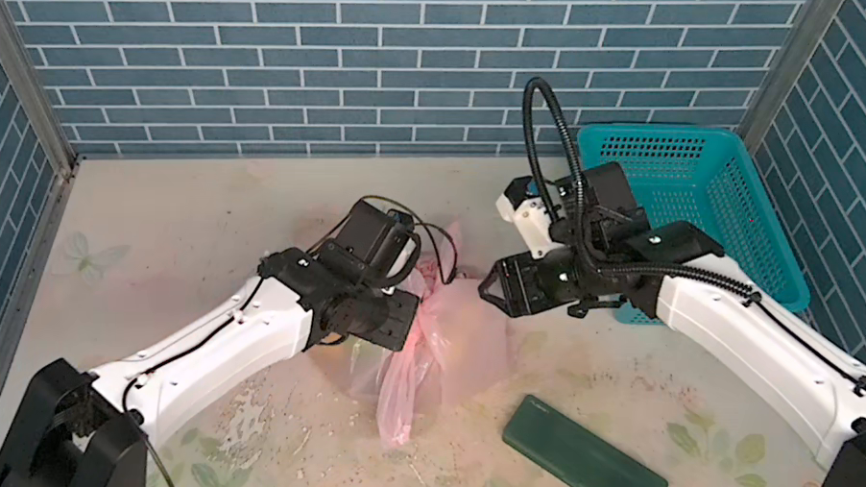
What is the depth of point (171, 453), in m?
0.904
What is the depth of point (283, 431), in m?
0.926
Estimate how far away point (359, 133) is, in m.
1.248
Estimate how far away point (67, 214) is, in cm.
117.5
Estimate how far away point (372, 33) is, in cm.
108.2
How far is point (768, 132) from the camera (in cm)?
120.2
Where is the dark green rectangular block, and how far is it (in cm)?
(610, 476), 87.3 cm
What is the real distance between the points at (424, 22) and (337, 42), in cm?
13.8
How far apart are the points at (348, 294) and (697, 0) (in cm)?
75.7
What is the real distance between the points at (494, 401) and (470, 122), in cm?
49.9
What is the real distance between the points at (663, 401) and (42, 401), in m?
0.790
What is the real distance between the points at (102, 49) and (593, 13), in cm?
75.9
